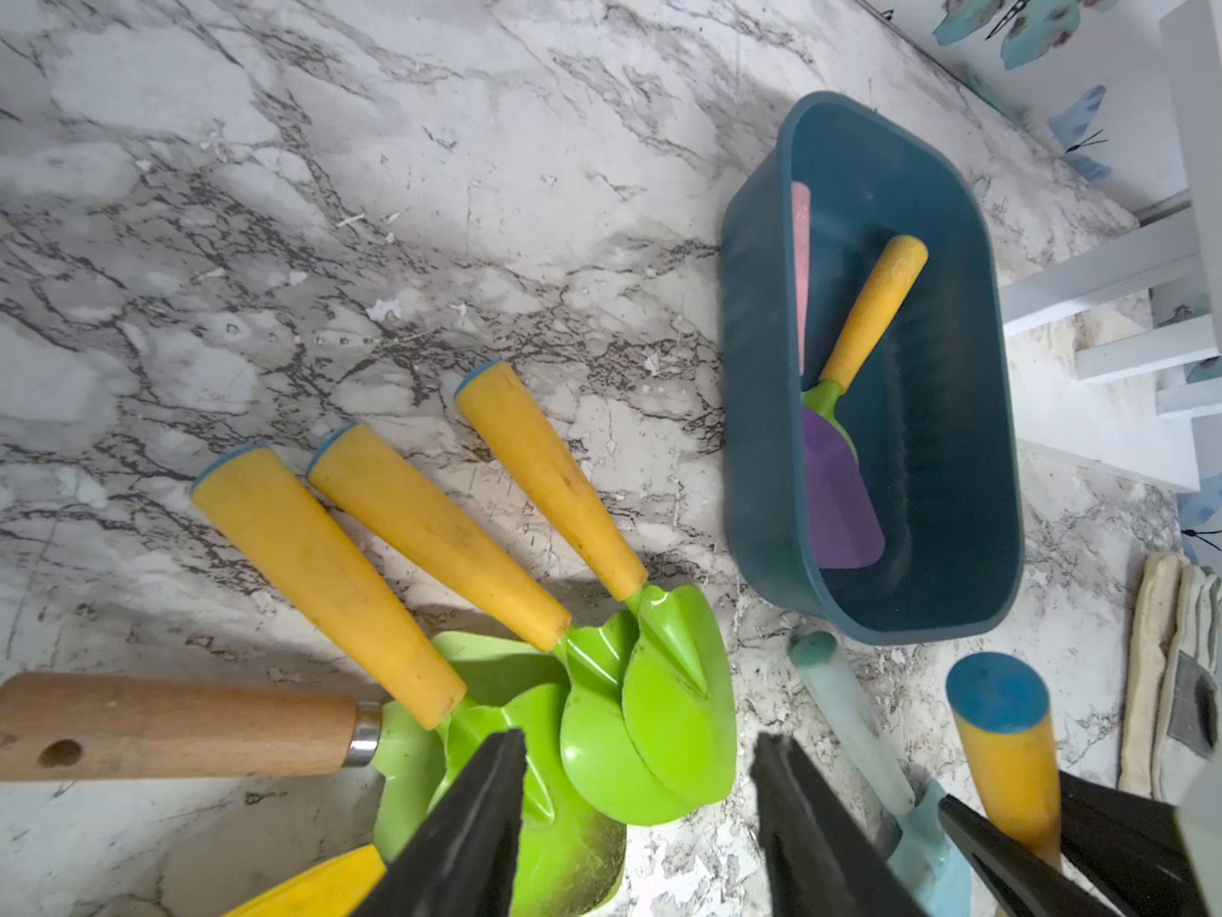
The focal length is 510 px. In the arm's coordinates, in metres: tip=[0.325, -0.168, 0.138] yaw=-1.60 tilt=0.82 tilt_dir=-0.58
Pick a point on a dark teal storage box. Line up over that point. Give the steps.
Dark teal storage box: pixel (923, 409)
Going straight down, the gripper lands at: (491, 672)
Offset right in the image ≈ 0.255 m
Offset up in the image ≈ 0.130 m
Image right, in the arm's axes = (cos(yaw), sin(yaw)) = (cos(-1.60), sin(-1.60)) = (-0.029, -1.000)
Image up, in the arm's axes = (-sin(yaw), cos(yaw)) = (1.000, -0.029)
Move = offset right × image right + offset up × image up = 0.255 × (-0.029, -1.000) + 0.130 × (1.000, -0.029) = (0.123, -0.259) m
Target = tip + move = (0.325, -0.168) + (0.123, -0.259) = (0.448, -0.427) m
Distance to move = √(0.123² + (-0.259)²) = 0.287 m
Already lined up (within 0.02 m)? 0.287 ≥ 0.02, so no
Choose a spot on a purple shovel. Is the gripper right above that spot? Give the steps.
Purple shovel: pixel (847, 536)
Going straight down, the gripper lands at: (491, 672)
Offset right in the image ≈ 0.178 m
Offset up in the image ≈ 0.052 m
Image right, in the arm's axes = (cos(yaw), sin(yaw)) = (cos(-1.60), sin(-1.60)) = (-0.029, -1.000)
Image up, in the arm's axes = (-sin(yaw), cos(yaw)) = (1.000, -0.029)
Move = offset right × image right + offset up × image up = 0.178 × (-0.029, -1.000) + 0.052 × (1.000, -0.029) = (0.047, -0.180) m
Target = tip + move = (0.325, -0.168) + (0.047, -0.180) = (0.372, -0.348) m
Distance to move = √(0.047² + (-0.180)²) = 0.186 m
Lined up (within 0.02 m)? 0.186 ≥ 0.02, so no
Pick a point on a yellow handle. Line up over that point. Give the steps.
Yellow handle: pixel (501, 409)
Going straight down, the gripper lands at: (491, 672)
Offset right in the image ≈ -0.005 m
Offset up in the image ≈ 0.090 m
Image right, in the arm's axes = (cos(yaw), sin(yaw)) = (cos(-1.60), sin(-1.60)) = (-0.029, -1.000)
Image up, in the arm's axes = (-sin(yaw), cos(yaw)) = (1.000, -0.029)
Move = offset right × image right + offset up × image up = -0.005 × (-0.029, -1.000) + 0.090 × (1.000, -0.029) = (0.090, 0.002) m
Target = tip + move = (0.325, -0.168) + (0.090, 0.002) = (0.415, -0.166) m
Distance to move = √(0.090² + 0.002²) = 0.090 m
Already lined up (within 0.02 m)? 0.090 ≥ 0.02, so no
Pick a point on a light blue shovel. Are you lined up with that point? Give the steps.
Light blue shovel: pixel (929, 864)
Going straight down, the gripper lands at: (491, 672)
Offset right in the image ≈ 0.244 m
Offset up in the image ≈ -0.112 m
Image right, in the arm's axes = (cos(yaw), sin(yaw)) = (cos(-1.60), sin(-1.60)) = (-0.029, -1.000)
Image up, in the arm's axes = (-sin(yaw), cos(yaw)) = (1.000, -0.029)
Move = offset right × image right + offset up × image up = 0.244 × (-0.029, -1.000) + (-0.112) × (1.000, -0.029) = (-0.119, -0.241) m
Target = tip + move = (0.325, -0.168) + (-0.119, -0.241) = (0.206, -0.409) m
Distance to move = √((-0.119)² + (-0.241)²) = 0.269 m
Lined up (within 0.02 m)? 0.269 ≥ 0.02, so no
